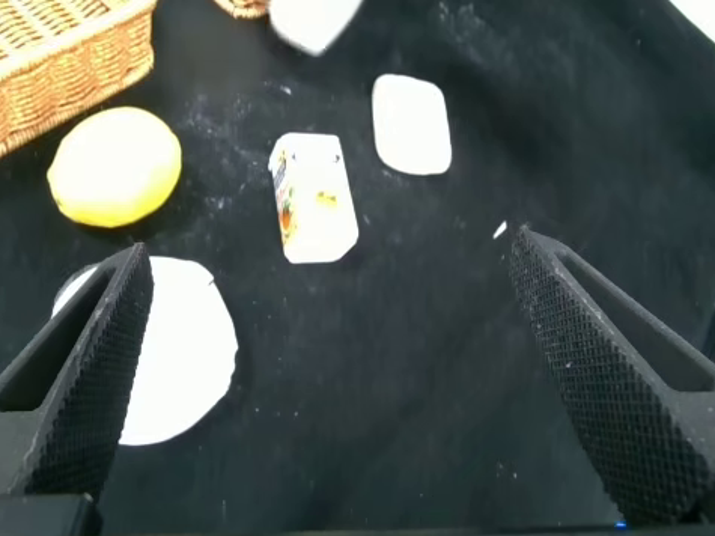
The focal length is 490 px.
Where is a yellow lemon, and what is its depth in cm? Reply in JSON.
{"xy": [115, 167], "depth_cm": 27.5}
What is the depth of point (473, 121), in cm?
44.1
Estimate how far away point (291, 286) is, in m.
0.332
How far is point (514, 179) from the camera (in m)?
0.429
